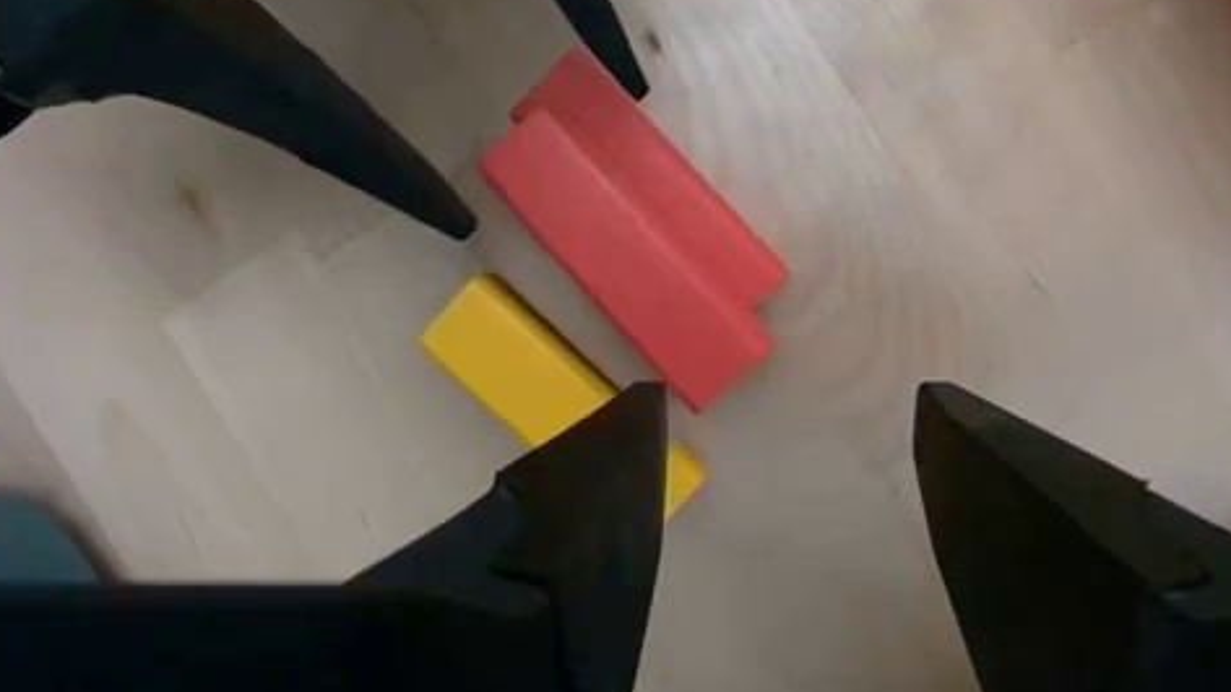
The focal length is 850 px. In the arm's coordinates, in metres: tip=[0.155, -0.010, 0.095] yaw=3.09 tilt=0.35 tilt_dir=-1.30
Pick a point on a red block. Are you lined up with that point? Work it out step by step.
Red block: pixel (701, 339)
Spot straight below the gripper: (810, 331)
Offset right in the image ≈ -0.023 m
Offset up in the image ≈ 0.001 m
Image right, in the arm's axes = (cos(yaw), sin(yaw)) = (cos(3.09), sin(3.09)) = (-0.999, 0.052)
Image up, in the arm's axes = (-sin(yaw), cos(yaw)) = (-0.052, -0.999)
Move = offset right × image right + offset up × image up = -0.023 × (-0.999, 0.052) + 0.001 × (-0.052, -0.999) = (0.023, -0.002) m
New position = tip + move = (0.155, -0.010) + (0.023, -0.002) = (0.178, -0.012) m
Distance to move = √(0.023² + (-0.002)²) = 0.023 m
Lined up (within 0.02 m)? 0.023 ≥ 0.02, so no
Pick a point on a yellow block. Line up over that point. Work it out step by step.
Yellow block: pixel (503, 352)
Spot straight below the gripper: (810, 331)
Offset right in the image ≈ -0.072 m
Offset up in the image ≈ -0.005 m
Image right, in the arm's axes = (cos(yaw), sin(yaw)) = (cos(3.09), sin(3.09)) = (-0.999, 0.052)
Image up, in the arm's axes = (-sin(yaw), cos(yaw)) = (-0.052, -0.999)
Move = offset right × image right + offset up × image up = -0.072 × (-0.999, 0.052) + (-0.005) × (-0.052, -0.999) = (0.072, 0.001) m
New position = tip + move = (0.155, -0.010) + (0.072, 0.001) = (0.227, -0.009) m
Distance to move = √(0.072² + 0.001²) = 0.072 m
Already lined up (within 0.02 m)? 0.072 ≥ 0.02, so no
